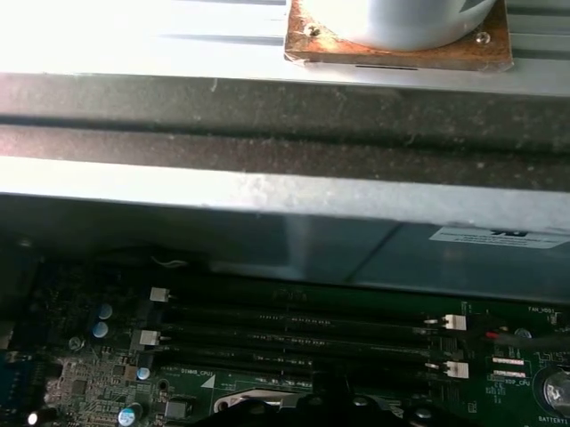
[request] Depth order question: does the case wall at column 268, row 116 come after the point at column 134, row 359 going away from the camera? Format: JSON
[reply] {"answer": false}
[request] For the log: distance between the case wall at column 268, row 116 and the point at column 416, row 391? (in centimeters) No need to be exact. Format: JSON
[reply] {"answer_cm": 17}
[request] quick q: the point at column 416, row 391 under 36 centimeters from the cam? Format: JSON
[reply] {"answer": true}
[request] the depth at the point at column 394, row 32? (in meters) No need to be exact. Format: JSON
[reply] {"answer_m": 0.23}
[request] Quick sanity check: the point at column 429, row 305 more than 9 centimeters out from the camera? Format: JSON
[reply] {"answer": true}
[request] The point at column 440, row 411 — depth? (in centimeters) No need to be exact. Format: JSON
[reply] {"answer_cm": 11}
